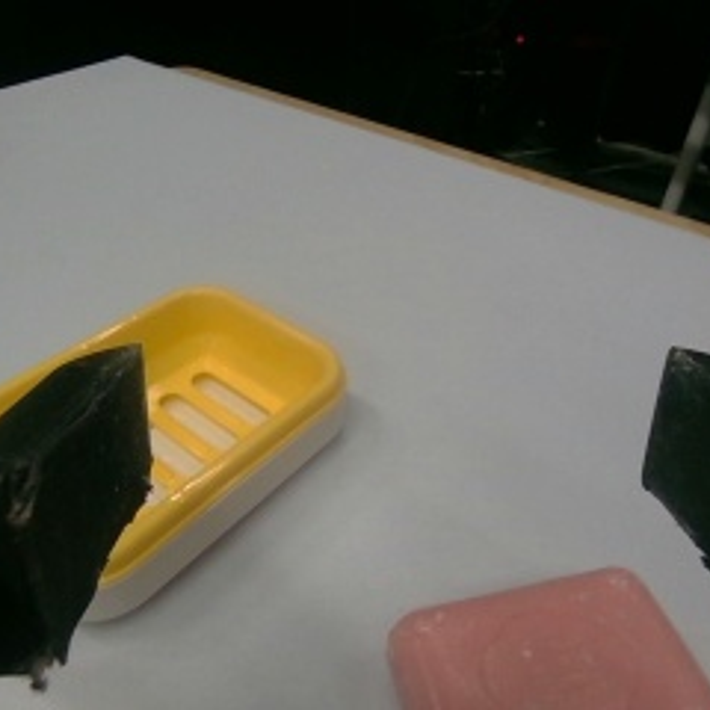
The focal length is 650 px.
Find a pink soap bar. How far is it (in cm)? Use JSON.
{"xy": [563, 643], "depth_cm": 17.1}
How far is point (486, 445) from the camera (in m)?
0.263
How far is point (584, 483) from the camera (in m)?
0.250
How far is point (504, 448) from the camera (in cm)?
26.3
